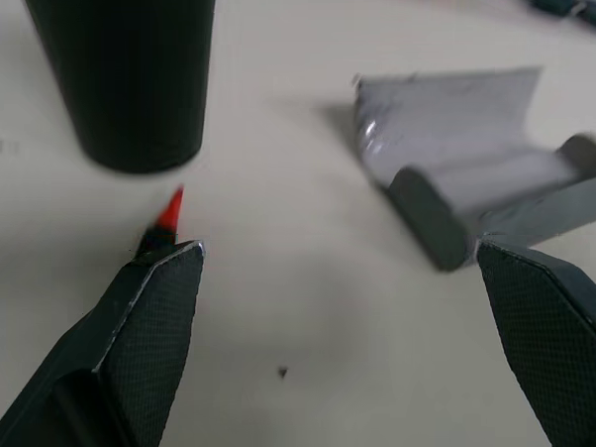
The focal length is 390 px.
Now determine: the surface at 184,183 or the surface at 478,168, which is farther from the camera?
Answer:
the surface at 478,168
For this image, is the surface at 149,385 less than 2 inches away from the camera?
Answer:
no
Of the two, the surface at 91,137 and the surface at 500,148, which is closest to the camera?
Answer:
the surface at 91,137
